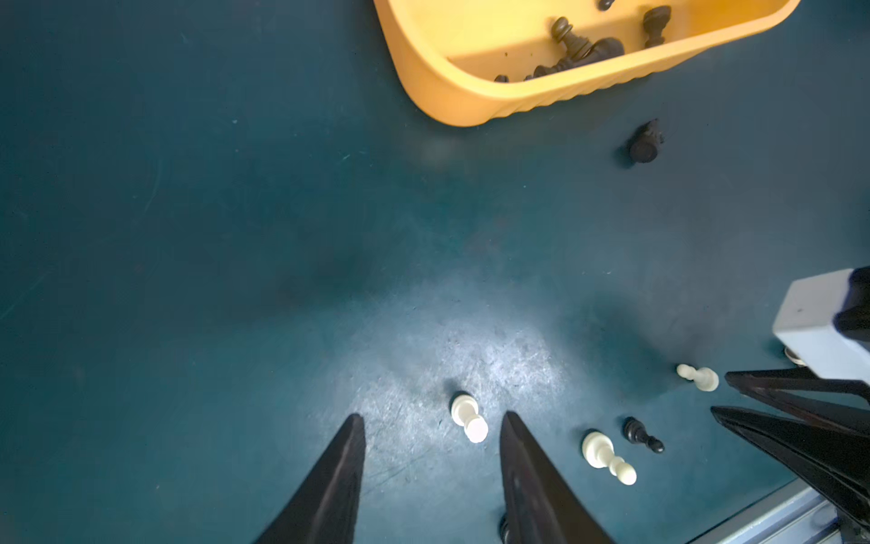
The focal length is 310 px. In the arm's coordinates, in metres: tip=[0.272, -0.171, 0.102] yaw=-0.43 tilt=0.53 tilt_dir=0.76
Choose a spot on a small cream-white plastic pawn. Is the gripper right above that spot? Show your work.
Small cream-white plastic pawn: at (463, 409)
Where the gripper would land: (400, 357)
Gap right in the picture ≈ 0.038 m
Gap up in the picture ≈ -0.030 m
Picture right, in the arm's axes = (cos(yaw), sin(yaw)) = (cos(-0.43), sin(-0.43)) = (0.909, -0.417)
Picture up, in the arm's axes = (-sin(yaw), cos(yaw)) = (0.417, 0.909)
Move = gap right · picture right + gap up · picture up = 0.038 · (0.909, -0.417) + (-0.030) · (0.417, 0.909) = (0.022, -0.043) m
Target = tip + move = (0.272, -0.171) + (0.022, -0.043) = (0.294, -0.214) m
Length of the move = √(0.022² + (-0.043)²) = 0.048 m
Lined up (within 0.02 m)? 0.048 ≥ 0.02, so no
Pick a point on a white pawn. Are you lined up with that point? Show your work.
White pawn: at (596, 446)
Where the gripper would land: (400, 357)
Gap right in the picture ≈ 0.133 m
Gap up in the picture ≈ -0.064 m
Picture right, in the arm's axes = (cos(yaw), sin(yaw)) = (cos(-0.43), sin(-0.43)) = (0.909, -0.417)
Picture up, in the arm's axes = (-sin(yaw), cos(yaw)) = (0.417, 0.909)
Move = gap right · picture right + gap up · picture up = 0.133 · (0.909, -0.417) + (-0.064) · (0.417, 0.909) = (0.094, -0.114) m
Target = tip + move = (0.272, -0.171) + (0.094, -0.114) = (0.366, -0.285) m
Length of the move = √(0.094² + (-0.114)²) = 0.148 m
Lined up (within 0.02 m)? 0.148 ≥ 0.02, so no
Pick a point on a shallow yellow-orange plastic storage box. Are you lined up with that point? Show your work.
Shallow yellow-orange plastic storage box: at (457, 42)
Where the gripper would land: (400, 357)
Gap right in the picture ≈ 0.035 m
Gap up in the picture ≈ 0.180 m
Picture right, in the arm's axes = (cos(yaw), sin(yaw)) = (cos(-0.43), sin(-0.43)) = (0.909, -0.417)
Picture up, in the arm's axes = (-sin(yaw), cos(yaw)) = (0.417, 0.909)
Move = gap right · picture right + gap up · picture up = 0.035 · (0.909, -0.417) + 0.180 · (0.417, 0.909) = (0.107, 0.149) m
Target = tip + move = (0.272, -0.171) + (0.107, 0.149) = (0.379, -0.022) m
Length of the move = √(0.107² + 0.149²) = 0.183 m
Lined up (within 0.02 m)? 0.183 ≥ 0.02, so no
